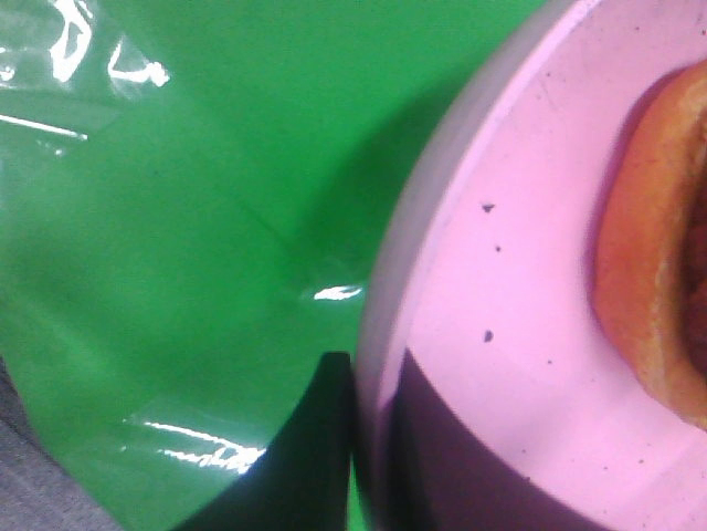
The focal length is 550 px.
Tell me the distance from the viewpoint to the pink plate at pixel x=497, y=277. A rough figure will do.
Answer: I'd estimate 0.12 meters.
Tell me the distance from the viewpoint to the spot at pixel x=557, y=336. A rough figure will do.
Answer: I'd estimate 0.14 meters.
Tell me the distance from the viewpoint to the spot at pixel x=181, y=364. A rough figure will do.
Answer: I'd estimate 0.20 meters.
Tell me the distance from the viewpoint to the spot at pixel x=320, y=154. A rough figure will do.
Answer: I'd estimate 0.21 meters.
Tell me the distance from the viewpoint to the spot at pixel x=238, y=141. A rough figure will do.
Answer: I'd estimate 0.20 meters.
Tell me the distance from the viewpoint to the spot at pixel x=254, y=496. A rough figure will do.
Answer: I'd estimate 0.07 meters.
